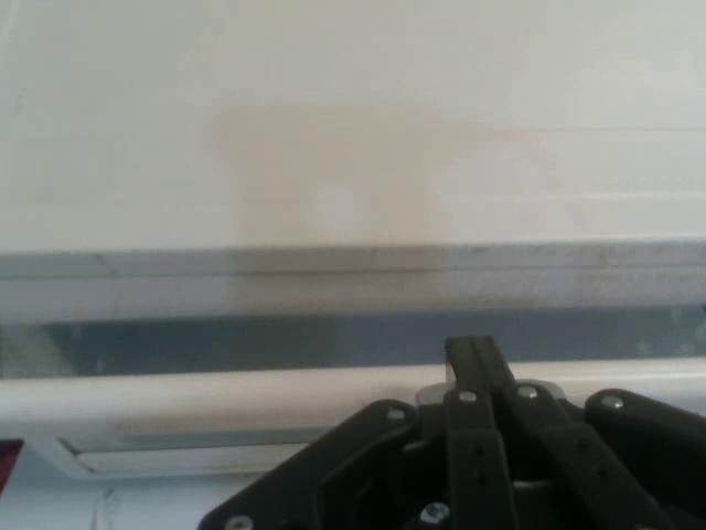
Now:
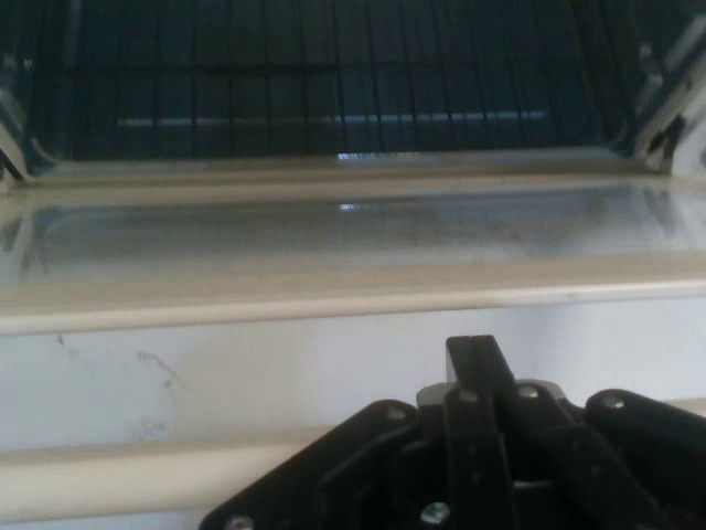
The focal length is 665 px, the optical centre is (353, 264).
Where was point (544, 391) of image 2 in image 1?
on the gripper
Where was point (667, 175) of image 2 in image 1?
hidden
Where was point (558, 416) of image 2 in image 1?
on the gripper
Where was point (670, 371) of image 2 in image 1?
out of view
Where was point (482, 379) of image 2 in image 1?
on the gripper
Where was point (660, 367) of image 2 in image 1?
out of view
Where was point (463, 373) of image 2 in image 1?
on the gripper
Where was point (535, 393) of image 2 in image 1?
on the gripper
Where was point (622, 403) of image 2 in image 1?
on the gripper
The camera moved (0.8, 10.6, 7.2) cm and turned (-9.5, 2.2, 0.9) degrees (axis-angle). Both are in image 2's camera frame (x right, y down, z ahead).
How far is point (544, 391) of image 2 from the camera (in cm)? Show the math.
Match in image 1: it moves with the camera, so can't triangulate
Estimated depth ≈ 13.6 cm
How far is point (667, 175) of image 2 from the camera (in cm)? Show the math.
Match in image 1: hidden, so can't triangulate
Estimated depth ≈ 43.1 cm
